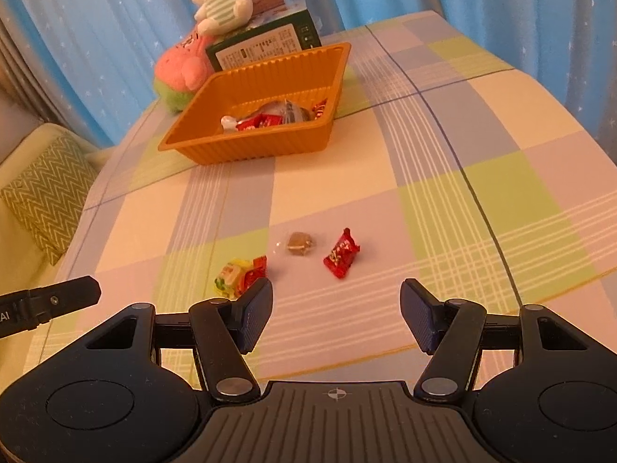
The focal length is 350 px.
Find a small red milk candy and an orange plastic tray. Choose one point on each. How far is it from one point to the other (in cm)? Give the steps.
Small red milk candy: pixel (343, 253), depth ≈ 30.9 cm
Orange plastic tray: pixel (307, 77), depth ≈ 55.4 cm
Gap across the image ≈ 25.7 cm
Depth gap = 55.4 - 30.9 = 24.5 cm
Distance = sqrt(gap across the image^2 + depth gap^2) = sqrt(25.7^2 + 24.5^2) = 35.5 cm
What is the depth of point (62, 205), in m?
1.027
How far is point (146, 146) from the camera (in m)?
0.648
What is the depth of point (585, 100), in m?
0.889
